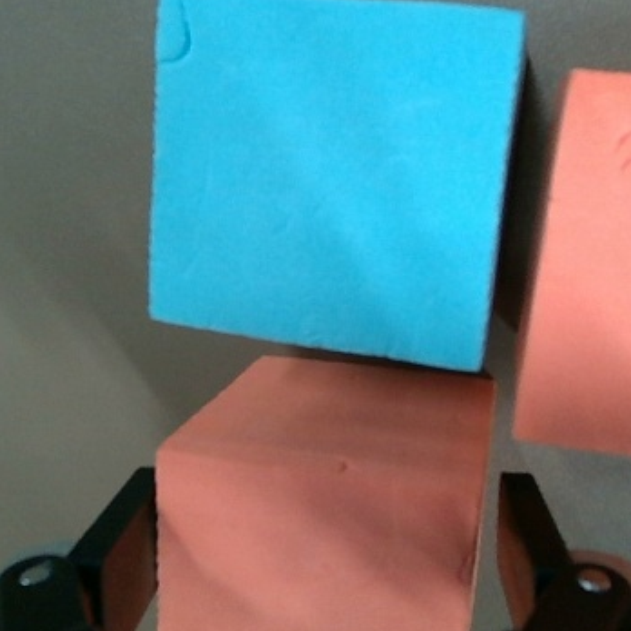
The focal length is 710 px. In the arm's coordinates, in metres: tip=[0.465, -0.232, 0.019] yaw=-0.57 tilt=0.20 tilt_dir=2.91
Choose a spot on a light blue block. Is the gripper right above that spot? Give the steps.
Light blue block: at (334, 174)
Spot straight below the gripper: (335, 520)
Gap right in the image ≈ 0.011 m
Gap up in the image ≈ 0.082 m
Image right, in the arm's axes = (cos(yaw), sin(yaw)) = (cos(-0.57), sin(-0.57)) = (0.842, -0.540)
Image up, in the arm's axes = (-sin(yaw), cos(yaw)) = (0.540, 0.842)
Move = gap right × image right + gap up × image up = 0.011 × (0.842, -0.540) + 0.082 × (0.540, 0.842) = (0.054, 0.063) m
Target = tip + move = (0.465, -0.232) + (0.054, 0.063) = (0.519, -0.169) m
Distance to move = √(0.054² + 0.063²) = 0.083 m
Lined up (within 0.02 m)? 0.083 ≥ 0.02, so no
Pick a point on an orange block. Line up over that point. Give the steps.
Orange block: at (323, 519)
Spot straight below the gripper: (335, 520)
Gap right in the image ≈ 0.007 m
Gap up in the image ≈ 0.020 m
Image right, in the arm's axes = (cos(yaw), sin(yaw)) = (cos(-0.57), sin(-0.57)) = (0.842, -0.540)
Image up, in the arm's axes = (-sin(yaw), cos(yaw)) = (0.540, 0.842)
Move = gap right × image right + gap up × image up = 0.007 × (0.842, -0.540) + 0.020 × (0.540, 0.842) = (0.017, 0.013) m
Target = tip + move = (0.465, -0.232) + (0.017, 0.013) = (0.482, -0.219) m
Distance to move = √(0.017² + 0.013²) = 0.021 m
Already lined up (within 0.02 m)? 0.021 ≥ 0.02, so no
